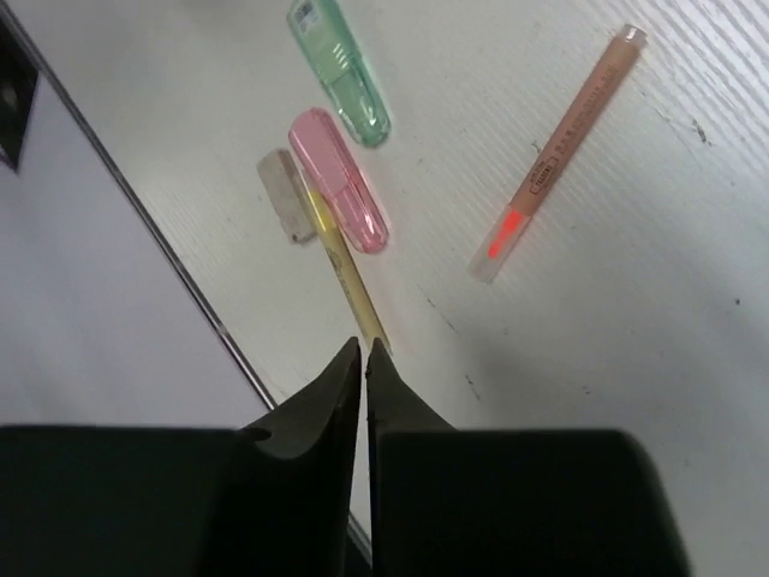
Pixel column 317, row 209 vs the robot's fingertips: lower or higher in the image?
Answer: Higher.
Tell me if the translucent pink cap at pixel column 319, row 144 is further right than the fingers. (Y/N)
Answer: N
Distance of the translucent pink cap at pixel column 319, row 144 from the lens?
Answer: Roughly 25.9 cm.
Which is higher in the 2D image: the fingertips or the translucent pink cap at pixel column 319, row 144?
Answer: The translucent pink cap at pixel column 319, row 144.
